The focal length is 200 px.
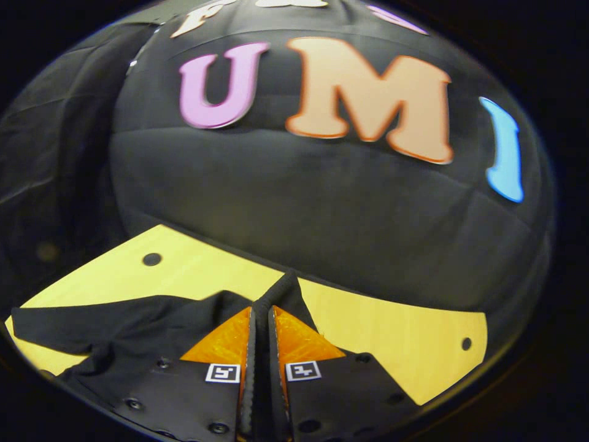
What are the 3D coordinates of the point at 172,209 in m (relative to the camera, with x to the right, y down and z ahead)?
(-0.397, -0.055, 0.580)

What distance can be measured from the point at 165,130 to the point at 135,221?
476mm

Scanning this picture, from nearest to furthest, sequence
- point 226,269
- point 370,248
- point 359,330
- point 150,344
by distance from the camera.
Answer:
point 150,344, point 359,330, point 226,269, point 370,248

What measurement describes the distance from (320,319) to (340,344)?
0.210 ft

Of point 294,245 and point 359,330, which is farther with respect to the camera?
point 294,245

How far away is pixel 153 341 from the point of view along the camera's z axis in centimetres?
17.8

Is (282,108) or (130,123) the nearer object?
(282,108)

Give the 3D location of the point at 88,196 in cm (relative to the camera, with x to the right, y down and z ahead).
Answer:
(-95.2, -17.4, 57.5)

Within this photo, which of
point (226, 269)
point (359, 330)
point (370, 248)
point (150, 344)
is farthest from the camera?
point (370, 248)

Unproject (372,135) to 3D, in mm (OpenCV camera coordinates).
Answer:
(174, -208, 379)

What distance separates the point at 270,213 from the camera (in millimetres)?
506

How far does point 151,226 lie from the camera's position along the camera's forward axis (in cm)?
64.5

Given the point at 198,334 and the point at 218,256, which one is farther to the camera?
the point at 218,256

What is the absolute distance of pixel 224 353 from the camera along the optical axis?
70 mm

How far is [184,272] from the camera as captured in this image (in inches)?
13.73

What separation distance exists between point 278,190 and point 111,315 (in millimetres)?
455

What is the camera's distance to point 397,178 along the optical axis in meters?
0.404

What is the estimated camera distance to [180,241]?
0.446 metres

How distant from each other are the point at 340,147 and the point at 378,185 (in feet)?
0.397

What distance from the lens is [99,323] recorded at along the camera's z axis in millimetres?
155

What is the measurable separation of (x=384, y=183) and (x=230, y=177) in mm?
373

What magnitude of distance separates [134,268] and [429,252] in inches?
27.71

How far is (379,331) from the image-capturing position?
29.5 centimetres
